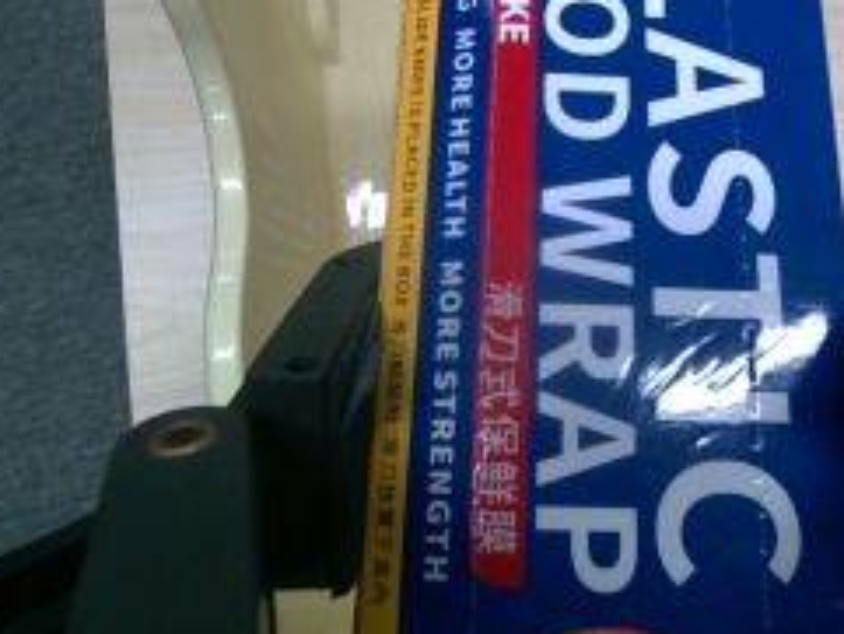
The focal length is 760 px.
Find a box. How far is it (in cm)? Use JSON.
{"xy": [618, 499], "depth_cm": 8.0}
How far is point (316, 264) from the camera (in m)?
0.31
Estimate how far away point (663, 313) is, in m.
0.09
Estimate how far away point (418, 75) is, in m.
0.10
